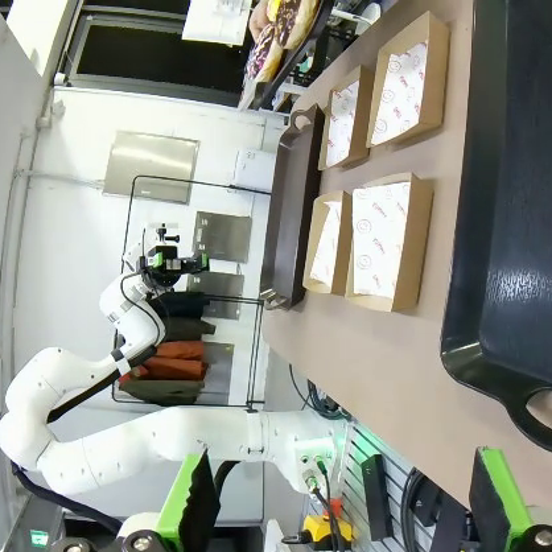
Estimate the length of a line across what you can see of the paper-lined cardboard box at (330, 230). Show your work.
Real size: about 15.3 cm
Edge pixels: (323, 293), (335, 192)
Apparent size = sqrt((335 - 323)^2 + (293 - 192)^2) = 102 px
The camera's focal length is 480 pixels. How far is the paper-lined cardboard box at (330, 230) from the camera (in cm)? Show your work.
Distance = focal length * real size / apparent size = 480 * 15.3 / 102 = 72.0 cm
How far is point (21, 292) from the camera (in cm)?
347.2
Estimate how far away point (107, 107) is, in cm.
347.2
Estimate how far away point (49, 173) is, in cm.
339.3
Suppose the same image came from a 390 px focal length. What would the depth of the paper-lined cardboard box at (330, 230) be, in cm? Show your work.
Distance = focal length * real size / apparent size = 390 * 15.3 / 102 = 58.5 cm
